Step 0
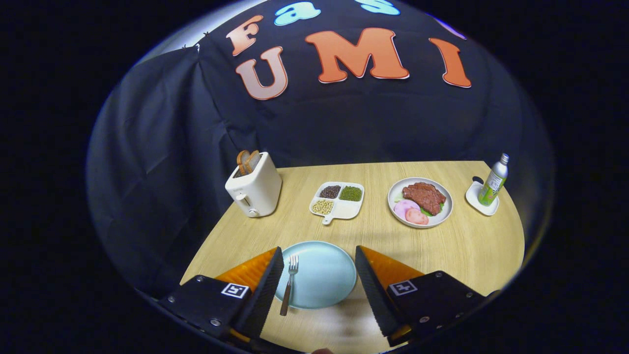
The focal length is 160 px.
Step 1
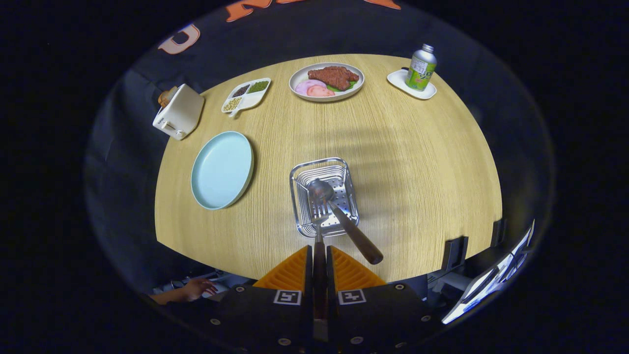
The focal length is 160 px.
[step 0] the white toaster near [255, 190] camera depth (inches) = 18
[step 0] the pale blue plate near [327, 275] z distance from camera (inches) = 12
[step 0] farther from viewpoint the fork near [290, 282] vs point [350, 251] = point [350, 251]
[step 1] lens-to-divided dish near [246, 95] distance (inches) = 16
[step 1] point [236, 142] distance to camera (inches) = 14
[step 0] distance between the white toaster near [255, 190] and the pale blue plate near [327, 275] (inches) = 13
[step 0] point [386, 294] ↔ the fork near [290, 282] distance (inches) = 13
